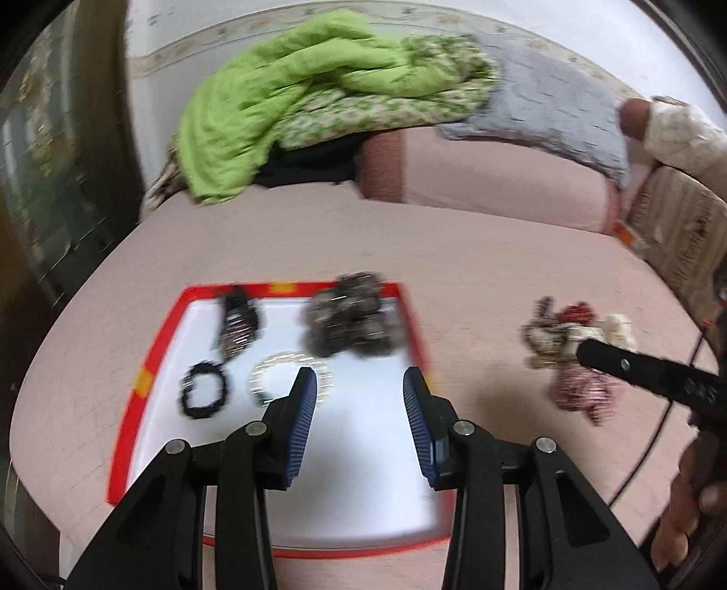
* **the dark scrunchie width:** 7.5 cm
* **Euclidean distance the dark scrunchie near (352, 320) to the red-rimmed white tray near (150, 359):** 20.3 cm
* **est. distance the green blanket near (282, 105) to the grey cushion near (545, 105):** 65.8 cm
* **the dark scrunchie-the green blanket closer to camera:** The dark scrunchie
